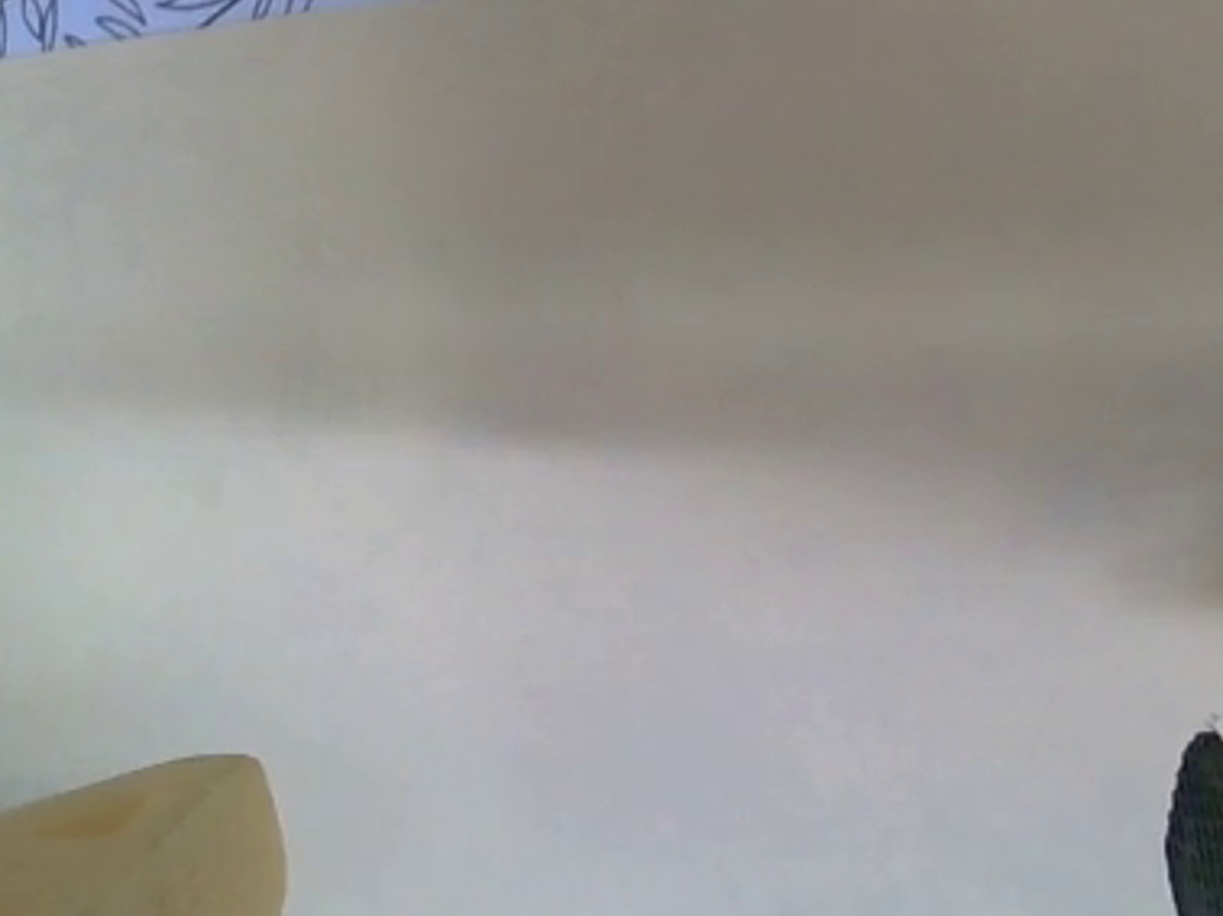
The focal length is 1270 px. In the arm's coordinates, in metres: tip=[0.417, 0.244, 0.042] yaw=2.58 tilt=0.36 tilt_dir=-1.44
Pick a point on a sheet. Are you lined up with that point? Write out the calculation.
Sheet: at (648, 522)
Where the gripper would land: (796, 653)
Gap right in the picture ≈ -0.014 m
Gap up in the picture ≈ 0.013 m
Picture right, in the arm's axes = (cos(yaw), sin(yaw)) = (cos(2.58), sin(2.58)) = (-0.846, 0.533)
Picture up, in the arm's axes = (-sin(yaw), cos(yaw)) = (-0.533, -0.846)
Move = gap right * picture right + gap up * picture up = -0.014 * (-0.846, 0.533) + 0.013 * (-0.533, -0.846) = (0.005, -0.018) m
Goal = tip + move = (0.417, 0.244) + (0.005, -0.018) = (0.422, 0.226) m
Length of the move = sqrt(0.005^2 + (-0.018)^2) = 0.019 m
Lined up (within 0.02 m)? 0.019 < 0.02, so yes
